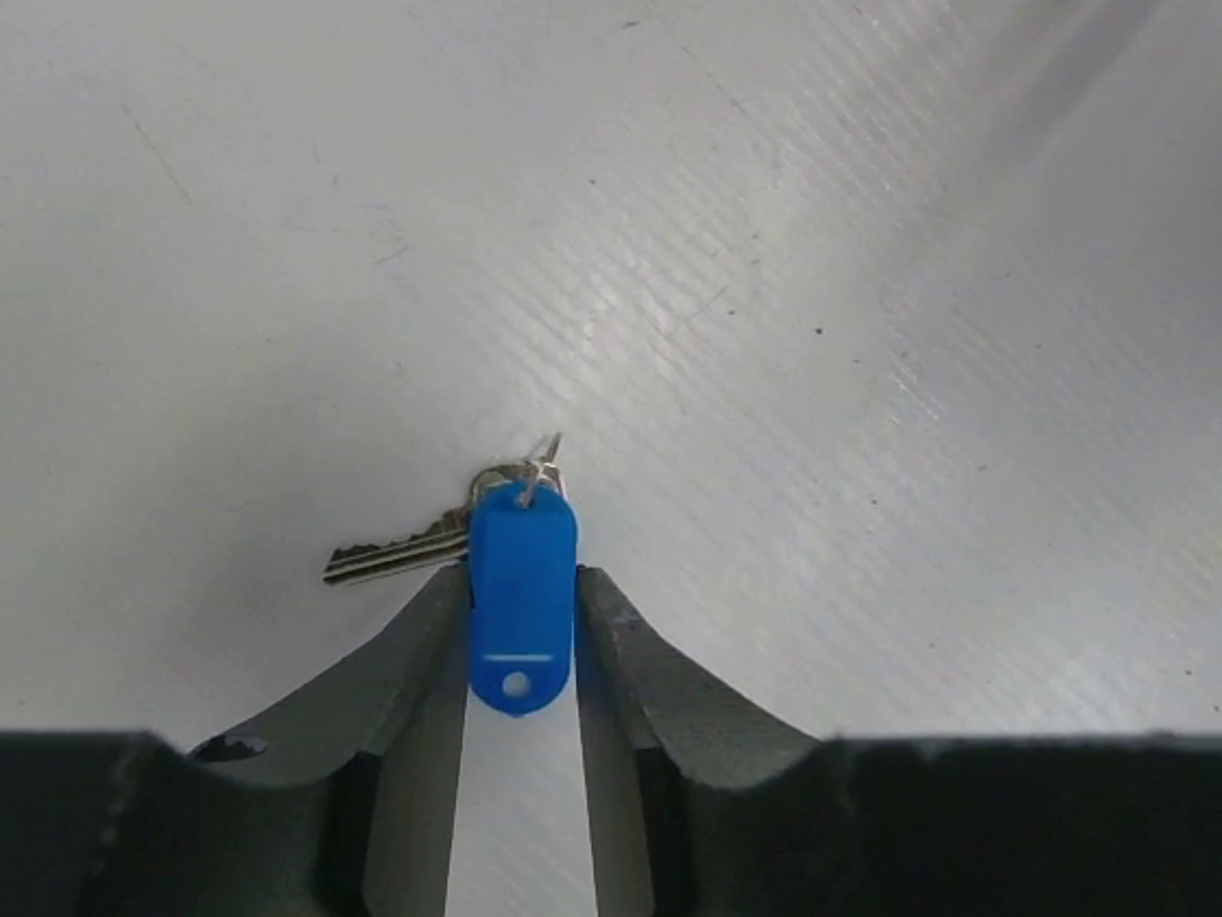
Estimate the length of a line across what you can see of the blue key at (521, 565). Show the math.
Real span ~ 4.3 cm
Endpoints: (517, 715), (524, 483)
Span in the image = sqrt((524 - 517)**2 + (715 - 483)**2) = 232 px
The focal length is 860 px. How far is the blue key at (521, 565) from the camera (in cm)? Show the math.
Depth = focal length * real span / span in the image = 860 * 4.3 / 232 = 15.9 cm
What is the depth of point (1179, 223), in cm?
18.8
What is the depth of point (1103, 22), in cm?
18.4
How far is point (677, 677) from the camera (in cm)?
9.6
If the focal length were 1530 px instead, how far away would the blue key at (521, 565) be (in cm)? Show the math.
Depth = focal length * real span / span in the image = 1530 * 4.3 / 232 = 28.4 cm
